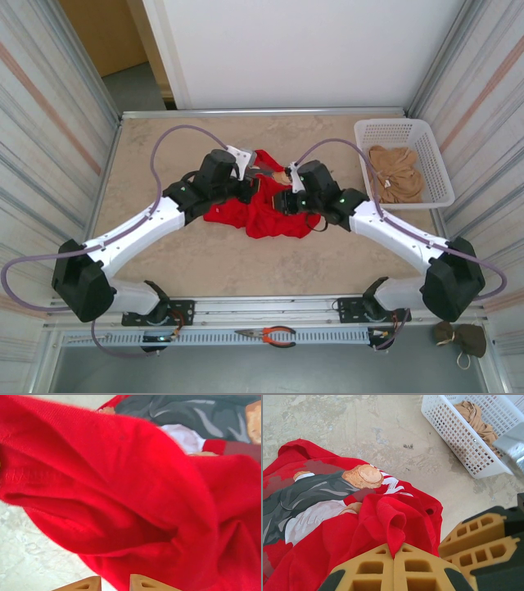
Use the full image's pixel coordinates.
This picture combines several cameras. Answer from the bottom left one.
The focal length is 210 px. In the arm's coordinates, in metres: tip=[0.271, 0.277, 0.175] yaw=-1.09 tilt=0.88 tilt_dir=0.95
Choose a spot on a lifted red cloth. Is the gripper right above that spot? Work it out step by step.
Lifted red cloth: at (132, 490)
Going straight down, the gripper lands at: (187, 577)
Error right in the image ≈ 0.006 m (as if seen from straight overhead; perspective puts the point's pixel left of the landing spot)
Error up in the image ≈ 0.048 m
Image right, in the arm's axes = (cos(yaw), sin(yaw)) = (cos(-1.09), sin(-1.09)) = (0.462, -0.887)
Image up, in the arm's axes = (-sin(yaw), cos(yaw)) = (0.887, 0.462)
Move = error right · image right + error up · image up = 0.006 · (0.462, -0.887) + 0.048 · (0.887, 0.462) = (0.045, 0.017) m
New position = tip + move = (0.271, 0.277) + (0.045, 0.017) = (0.316, 0.294) m
Distance to move = √(0.045² + 0.017²) = 0.048 m
Lined up (within 0.02 m)? 0.048 ≥ 0.02, so no
